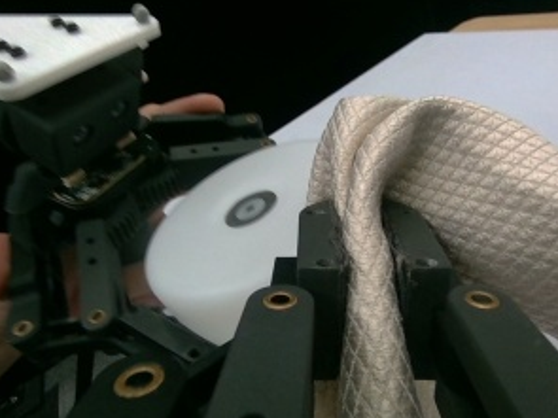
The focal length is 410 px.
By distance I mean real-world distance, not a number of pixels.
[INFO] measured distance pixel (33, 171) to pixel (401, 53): 495 mm
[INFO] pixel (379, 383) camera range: 67 mm
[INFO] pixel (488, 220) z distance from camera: 87 mm
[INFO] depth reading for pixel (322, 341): 76 mm
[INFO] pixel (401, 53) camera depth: 548 mm
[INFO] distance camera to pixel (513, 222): 84 mm
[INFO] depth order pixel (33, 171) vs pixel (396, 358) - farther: pixel (33, 171)
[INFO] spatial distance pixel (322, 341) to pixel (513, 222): 48 mm
